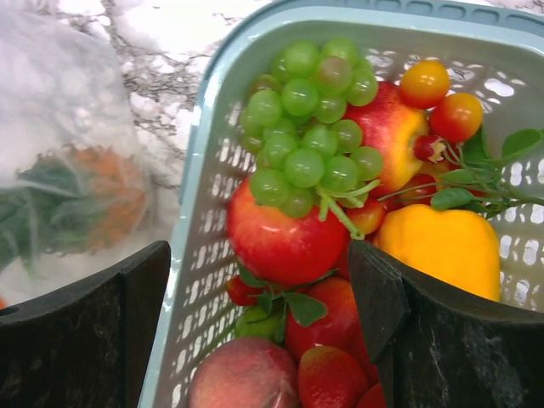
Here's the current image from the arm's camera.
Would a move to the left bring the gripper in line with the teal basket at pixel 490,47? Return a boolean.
false
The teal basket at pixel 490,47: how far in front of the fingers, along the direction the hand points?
That'd be 7.3 centimeters.
